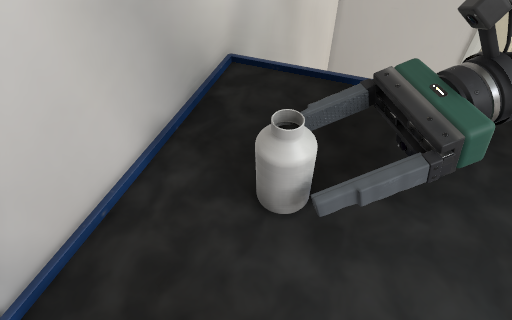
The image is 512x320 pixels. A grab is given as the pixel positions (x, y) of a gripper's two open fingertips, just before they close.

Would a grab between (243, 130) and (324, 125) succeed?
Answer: No

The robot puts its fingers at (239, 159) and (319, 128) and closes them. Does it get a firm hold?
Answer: Yes

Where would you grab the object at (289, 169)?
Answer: [[243, 146], [329, 152]]

